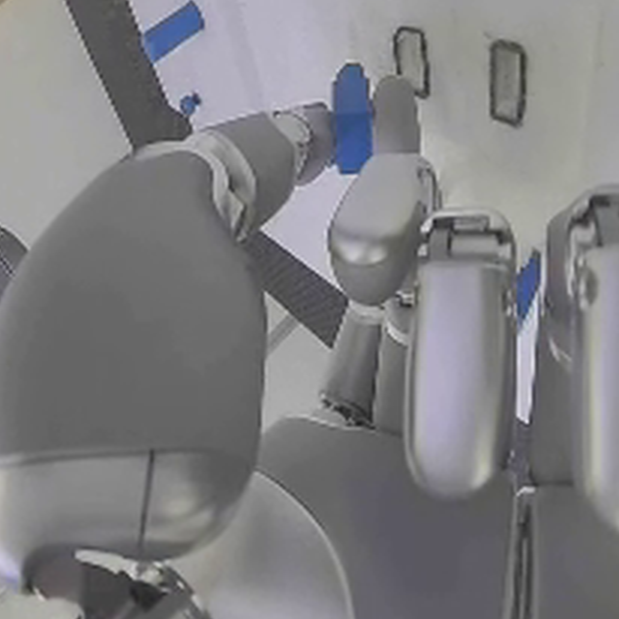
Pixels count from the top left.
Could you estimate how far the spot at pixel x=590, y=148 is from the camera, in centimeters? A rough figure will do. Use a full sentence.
The range from the camera to the spot at pixel x=590, y=148 is 10 cm.
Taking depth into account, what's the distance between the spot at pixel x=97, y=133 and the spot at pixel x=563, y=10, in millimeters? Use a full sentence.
The straight-line distance between the spot at pixel x=97, y=133 and the spot at pixel x=563, y=10 is 1646 mm.
